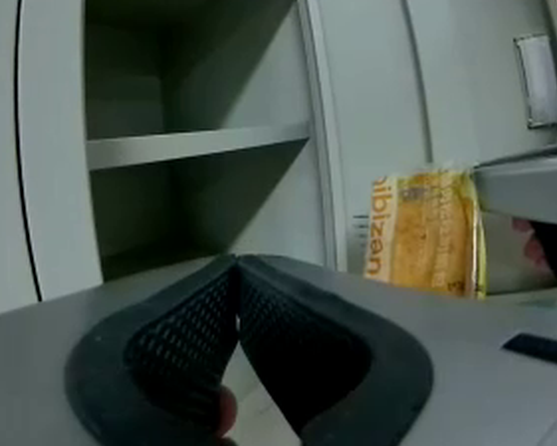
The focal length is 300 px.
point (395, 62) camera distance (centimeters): 27
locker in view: Yes.
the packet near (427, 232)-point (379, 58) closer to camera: packet near (427, 232)
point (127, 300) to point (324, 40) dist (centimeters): 31
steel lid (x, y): Not in view.
